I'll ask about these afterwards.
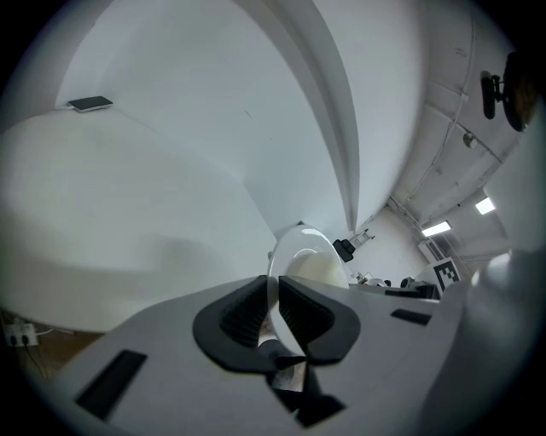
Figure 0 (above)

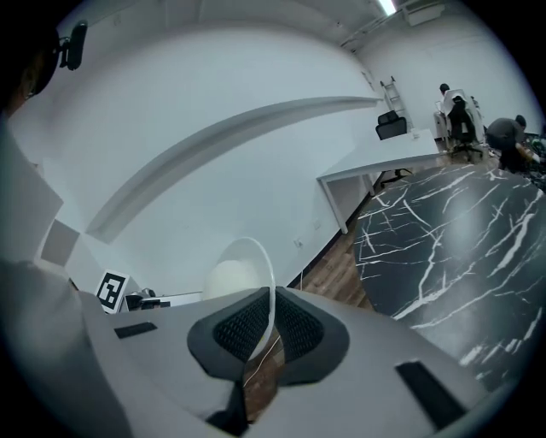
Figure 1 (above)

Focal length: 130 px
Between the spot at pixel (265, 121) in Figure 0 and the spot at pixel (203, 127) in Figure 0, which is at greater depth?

From the camera's viewpoint, the farther of the spot at pixel (265, 121) in Figure 0 and the spot at pixel (203, 127) in Figure 0 is the spot at pixel (265, 121) in Figure 0.

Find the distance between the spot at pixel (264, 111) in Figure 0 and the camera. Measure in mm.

The distance from the camera to the spot at pixel (264, 111) in Figure 0 is 483 millimeters.

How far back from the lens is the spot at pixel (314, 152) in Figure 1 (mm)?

The camera is separated from the spot at pixel (314, 152) in Figure 1 by 1191 millimeters.

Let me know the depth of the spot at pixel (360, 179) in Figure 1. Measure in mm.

Measured from the camera, the spot at pixel (360, 179) in Figure 1 is 1561 millimeters away.

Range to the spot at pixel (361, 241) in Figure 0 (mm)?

The z-distance from the camera to the spot at pixel (361, 241) in Figure 0 is 4047 millimeters.

